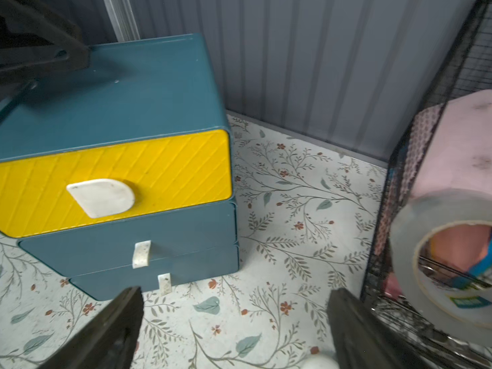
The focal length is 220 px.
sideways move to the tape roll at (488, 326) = 19.3 centimetres right
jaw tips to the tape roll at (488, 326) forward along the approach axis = 4.4 centimetres
